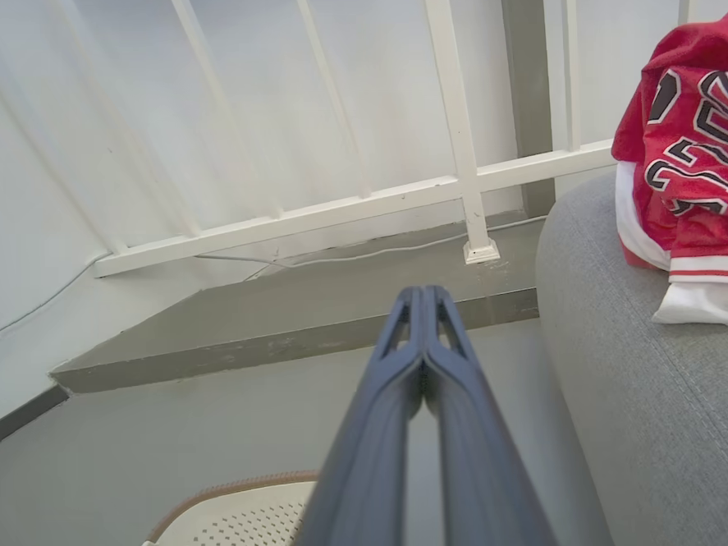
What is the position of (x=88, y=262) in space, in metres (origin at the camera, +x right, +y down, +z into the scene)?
(-0.635, -0.025, 0.983)

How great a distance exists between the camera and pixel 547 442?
551mm

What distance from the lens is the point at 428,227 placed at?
1077 mm

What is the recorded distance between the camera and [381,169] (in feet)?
3.405

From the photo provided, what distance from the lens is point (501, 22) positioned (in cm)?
83.9

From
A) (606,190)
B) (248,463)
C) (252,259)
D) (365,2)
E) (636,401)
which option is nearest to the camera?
(636,401)

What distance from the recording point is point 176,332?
988 mm

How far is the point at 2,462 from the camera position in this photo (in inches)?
35.72

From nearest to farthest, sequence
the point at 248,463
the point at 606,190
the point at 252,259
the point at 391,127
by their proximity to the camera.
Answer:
1. the point at 606,190
2. the point at 248,463
3. the point at 391,127
4. the point at 252,259

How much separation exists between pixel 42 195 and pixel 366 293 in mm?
714

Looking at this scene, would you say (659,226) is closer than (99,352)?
Yes

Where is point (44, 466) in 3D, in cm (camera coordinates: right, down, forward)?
(-64.2, 39.1, 85.4)

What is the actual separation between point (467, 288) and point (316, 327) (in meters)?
0.316

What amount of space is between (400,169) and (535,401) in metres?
0.656

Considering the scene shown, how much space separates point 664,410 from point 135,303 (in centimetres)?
113.2

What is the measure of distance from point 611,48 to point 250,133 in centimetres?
85.6

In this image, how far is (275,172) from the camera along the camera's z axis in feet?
3.539

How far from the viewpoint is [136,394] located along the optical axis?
958 mm

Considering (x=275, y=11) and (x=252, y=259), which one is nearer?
(x=275, y=11)

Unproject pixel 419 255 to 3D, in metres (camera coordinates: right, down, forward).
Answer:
(0.134, -0.040, 0.947)

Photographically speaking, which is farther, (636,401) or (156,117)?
(156,117)

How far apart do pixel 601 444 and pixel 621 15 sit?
2.841 feet

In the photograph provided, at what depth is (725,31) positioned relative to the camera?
208 mm
